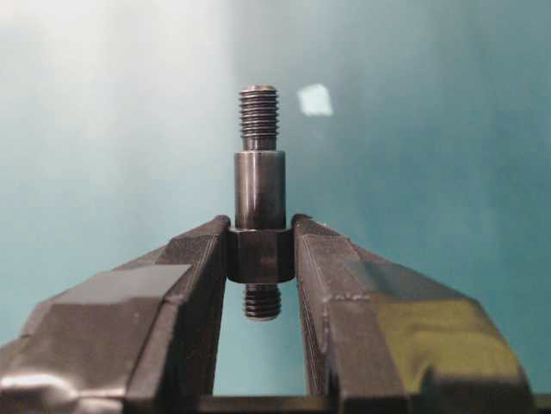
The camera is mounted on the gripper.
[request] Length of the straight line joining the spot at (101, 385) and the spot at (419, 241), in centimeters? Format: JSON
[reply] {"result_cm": 17.8}
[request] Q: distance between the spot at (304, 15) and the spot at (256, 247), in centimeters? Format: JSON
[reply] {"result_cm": 14.2}
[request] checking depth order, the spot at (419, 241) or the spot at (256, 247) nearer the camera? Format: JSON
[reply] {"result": "spot at (256, 247)"}
